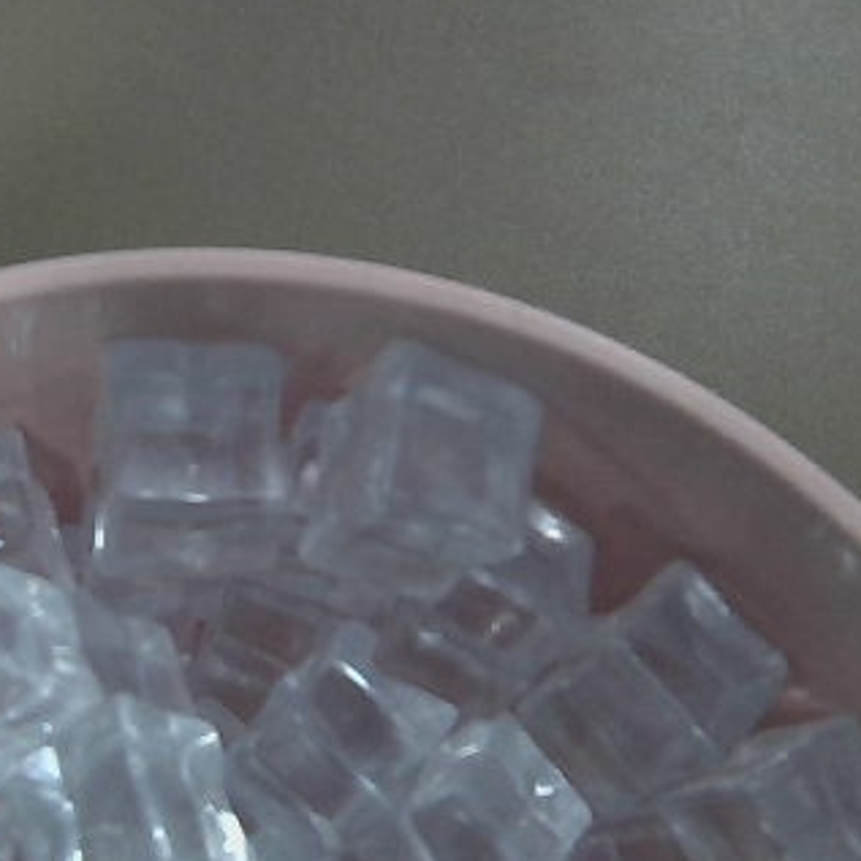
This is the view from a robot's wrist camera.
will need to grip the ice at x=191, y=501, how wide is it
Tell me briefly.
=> It measures about 0.9 inches.
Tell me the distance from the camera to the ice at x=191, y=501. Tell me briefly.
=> Somewhere near 6.3 inches.
